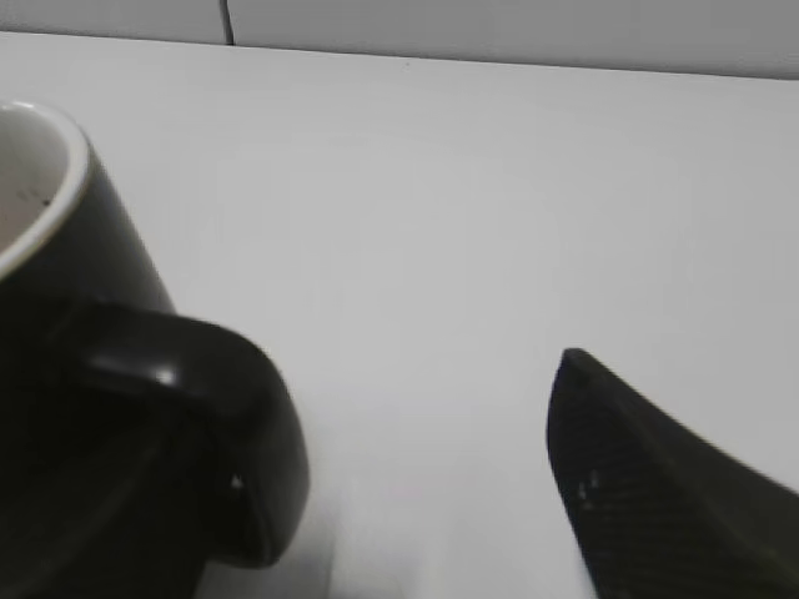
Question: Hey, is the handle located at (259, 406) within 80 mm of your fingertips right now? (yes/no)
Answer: Yes

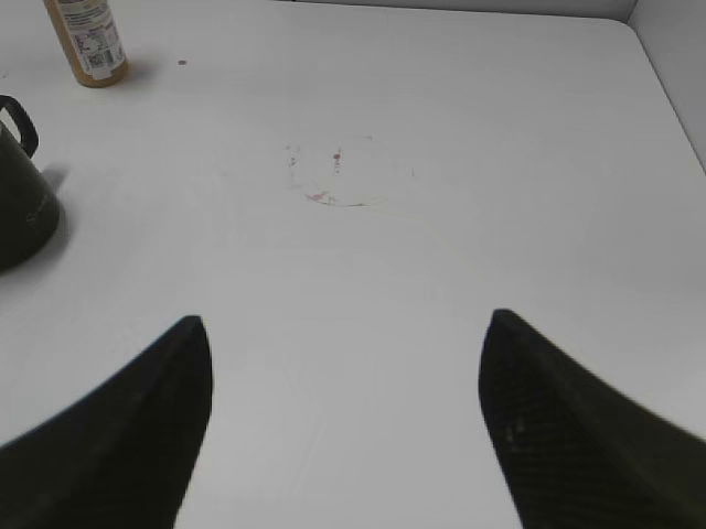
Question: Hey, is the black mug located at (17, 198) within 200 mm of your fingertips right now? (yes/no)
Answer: No

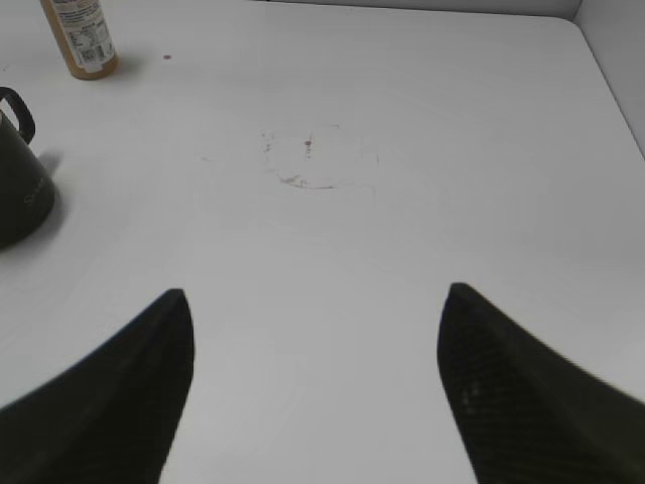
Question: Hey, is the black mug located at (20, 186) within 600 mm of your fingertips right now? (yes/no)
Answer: Yes

